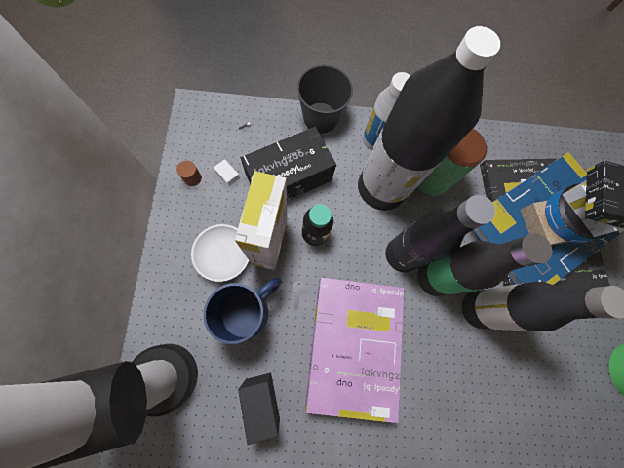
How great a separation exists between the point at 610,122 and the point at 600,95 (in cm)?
13.3

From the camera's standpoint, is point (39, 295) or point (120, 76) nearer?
point (39, 295)

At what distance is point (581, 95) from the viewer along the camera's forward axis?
4.611 ft

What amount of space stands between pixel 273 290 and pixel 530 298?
329 mm

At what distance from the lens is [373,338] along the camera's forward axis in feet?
1.567

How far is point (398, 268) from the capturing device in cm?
52.6

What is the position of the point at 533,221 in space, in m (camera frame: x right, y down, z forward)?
(0.349, -0.019, 0.519)

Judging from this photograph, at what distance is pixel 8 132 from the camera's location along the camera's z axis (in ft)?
1.684

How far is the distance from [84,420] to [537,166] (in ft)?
2.338

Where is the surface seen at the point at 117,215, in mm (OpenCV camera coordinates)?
(-496, -46, 841)

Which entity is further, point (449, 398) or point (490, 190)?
point (490, 190)

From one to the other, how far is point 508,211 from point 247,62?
1188 millimetres

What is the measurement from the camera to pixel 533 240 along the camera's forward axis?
32.0 centimetres

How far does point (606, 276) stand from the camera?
54.1cm

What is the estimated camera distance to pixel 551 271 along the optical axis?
0.520 meters

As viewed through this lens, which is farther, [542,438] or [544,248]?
[542,438]

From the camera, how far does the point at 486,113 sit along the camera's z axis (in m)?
1.351
